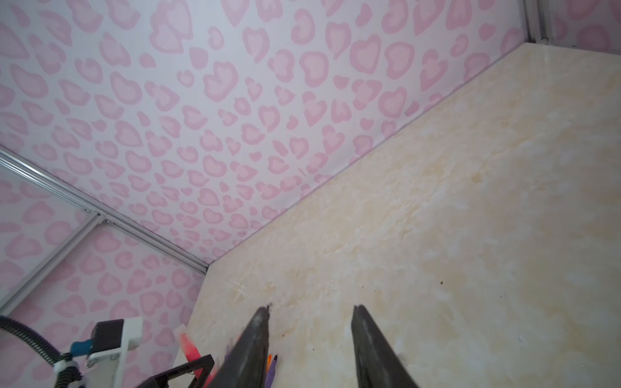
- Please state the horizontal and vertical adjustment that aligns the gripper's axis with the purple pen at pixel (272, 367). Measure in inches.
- Aligning the claw with the purple pen at pixel (272, 367) in the end effector's frame takes 2.4 in left and 13.7 in down.
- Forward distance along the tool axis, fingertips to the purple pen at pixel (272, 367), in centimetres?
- In the gripper's forward direction, the gap from the tips to the purple pen at pixel (272, 367) measures 15.7 cm.
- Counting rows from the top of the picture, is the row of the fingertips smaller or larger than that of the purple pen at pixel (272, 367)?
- The row number is smaller for the fingertips.
